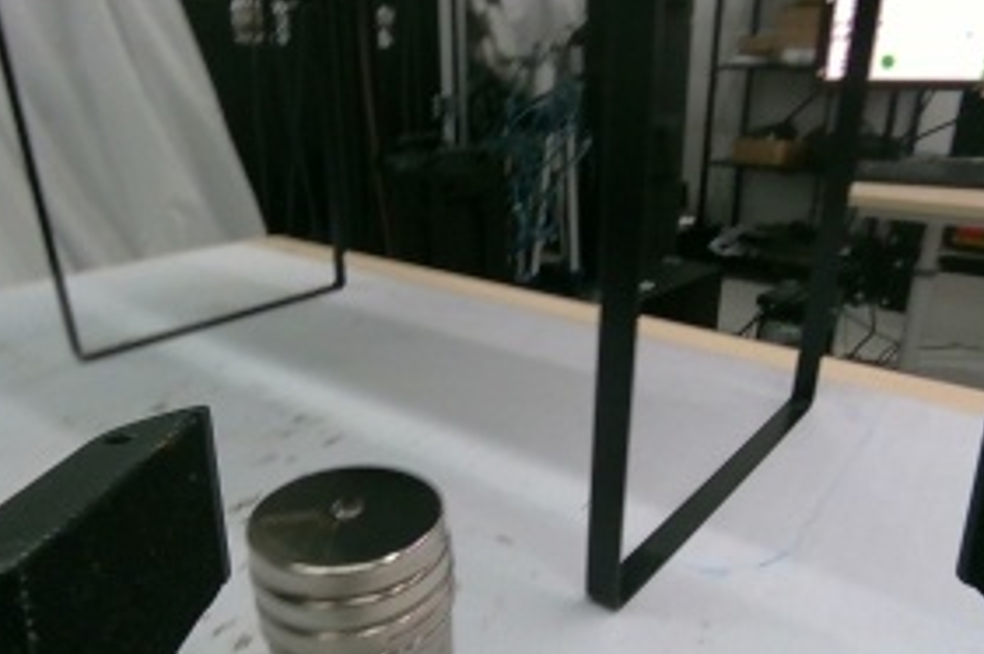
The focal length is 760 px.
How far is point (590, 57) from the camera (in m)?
2.441
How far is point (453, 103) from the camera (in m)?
2.570
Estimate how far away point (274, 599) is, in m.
0.142
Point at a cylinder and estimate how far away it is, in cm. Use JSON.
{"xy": [351, 641], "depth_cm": 14.1}
